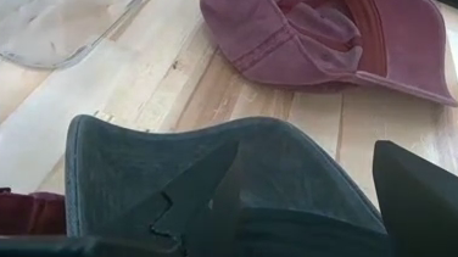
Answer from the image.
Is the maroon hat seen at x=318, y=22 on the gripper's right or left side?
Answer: right
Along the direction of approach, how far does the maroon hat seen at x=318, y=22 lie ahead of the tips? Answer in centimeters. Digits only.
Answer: 33.2
